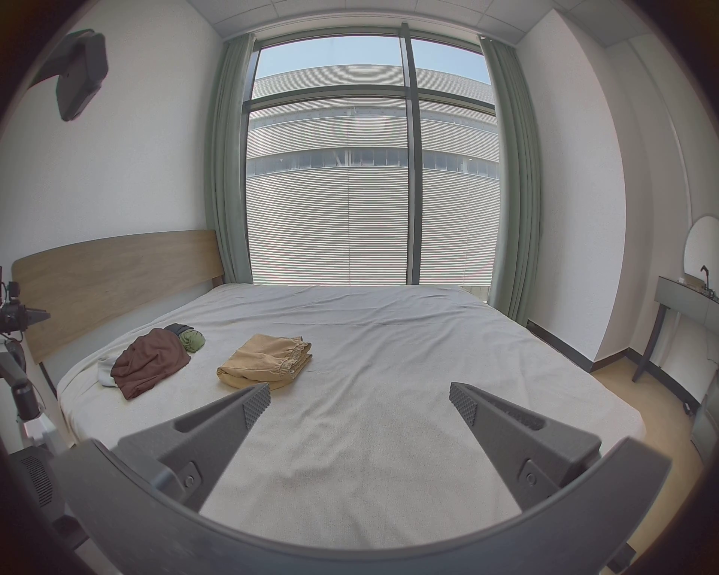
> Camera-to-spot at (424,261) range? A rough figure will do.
Roughly 149 cm.
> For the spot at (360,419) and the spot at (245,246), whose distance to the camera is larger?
The spot at (245,246) is further away.
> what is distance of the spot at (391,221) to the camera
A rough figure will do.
The depth is 151 cm.
